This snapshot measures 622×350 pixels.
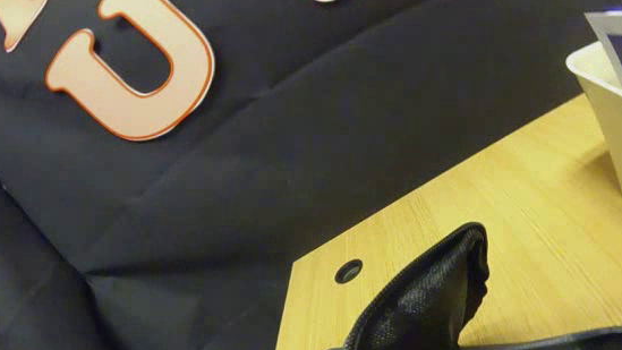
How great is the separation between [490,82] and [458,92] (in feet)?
0.22

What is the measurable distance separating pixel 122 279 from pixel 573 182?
920 millimetres

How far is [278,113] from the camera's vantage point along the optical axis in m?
0.61

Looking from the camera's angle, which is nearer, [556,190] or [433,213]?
[556,190]

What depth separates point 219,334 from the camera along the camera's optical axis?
78.1cm

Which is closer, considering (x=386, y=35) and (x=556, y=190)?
(x=556, y=190)

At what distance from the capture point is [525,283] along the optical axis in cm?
33.2

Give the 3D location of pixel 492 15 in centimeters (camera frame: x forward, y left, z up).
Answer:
(51.5, -29.2, 33.0)

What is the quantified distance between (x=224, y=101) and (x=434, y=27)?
373mm

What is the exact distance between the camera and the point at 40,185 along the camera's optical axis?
2.180 feet

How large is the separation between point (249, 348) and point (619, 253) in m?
0.81

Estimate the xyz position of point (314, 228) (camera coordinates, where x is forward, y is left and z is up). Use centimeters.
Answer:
(71.3, -0.6, -11.9)

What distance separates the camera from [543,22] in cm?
51.1

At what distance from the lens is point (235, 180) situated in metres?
0.67

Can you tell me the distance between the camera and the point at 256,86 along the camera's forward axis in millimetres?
592

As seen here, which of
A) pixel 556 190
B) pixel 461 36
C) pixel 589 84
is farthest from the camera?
pixel 461 36

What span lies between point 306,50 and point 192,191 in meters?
0.36

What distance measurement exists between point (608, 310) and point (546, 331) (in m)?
0.07

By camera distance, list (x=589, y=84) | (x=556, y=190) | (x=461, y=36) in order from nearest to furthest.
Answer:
(x=589, y=84), (x=556, y=190), (x=461, y=36)

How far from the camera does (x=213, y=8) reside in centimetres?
52.4

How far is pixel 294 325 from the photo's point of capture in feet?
1.81

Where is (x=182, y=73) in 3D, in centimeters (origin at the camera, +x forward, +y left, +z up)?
(57.6, 21.8, 20.5)

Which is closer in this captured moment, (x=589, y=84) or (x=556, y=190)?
(x=589, y=84)
